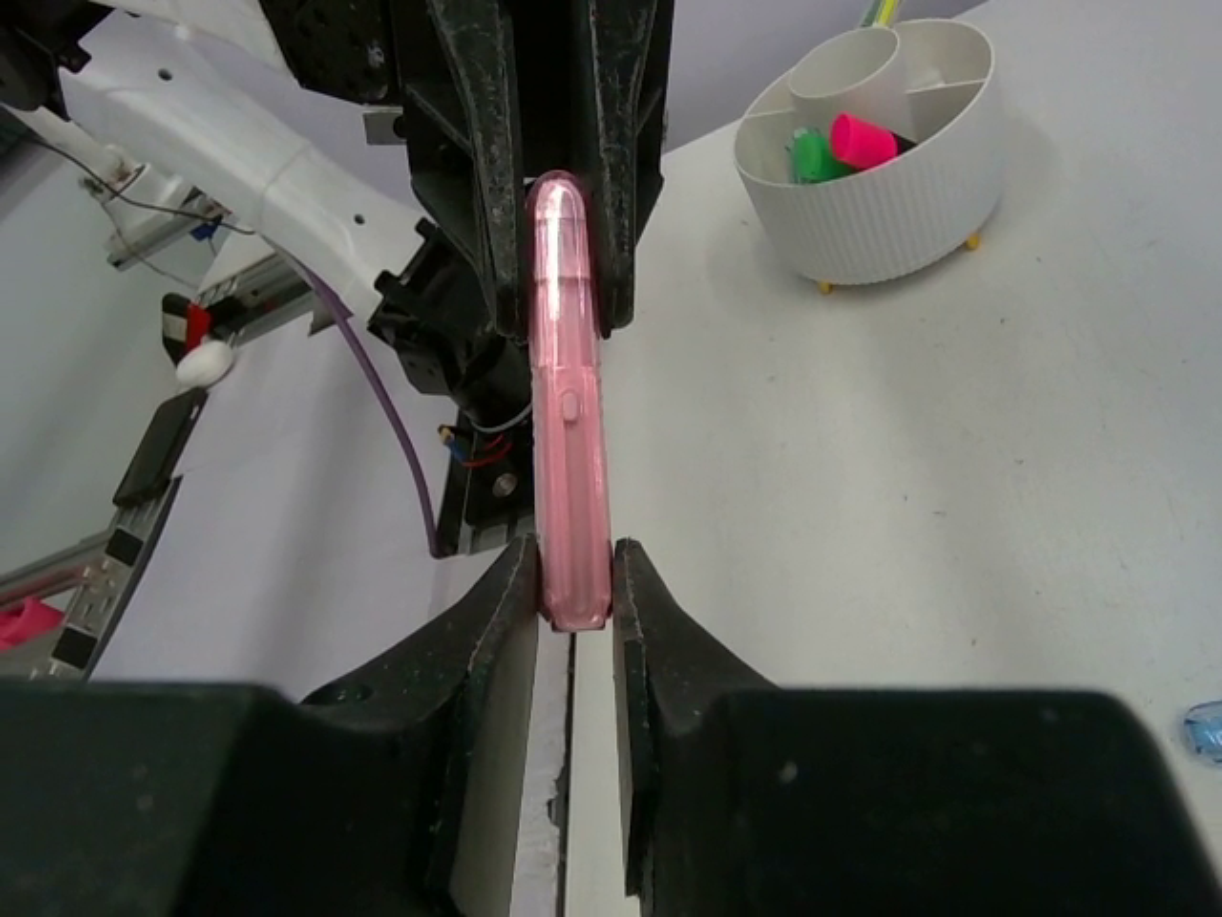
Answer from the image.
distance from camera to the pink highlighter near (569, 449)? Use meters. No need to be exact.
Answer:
0.13m
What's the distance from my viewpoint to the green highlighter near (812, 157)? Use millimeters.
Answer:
393mm
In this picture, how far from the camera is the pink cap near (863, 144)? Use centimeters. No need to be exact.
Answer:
38cm
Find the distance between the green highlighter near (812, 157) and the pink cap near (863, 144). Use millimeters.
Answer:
27mm
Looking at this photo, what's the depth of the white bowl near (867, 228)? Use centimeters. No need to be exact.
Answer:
41cm
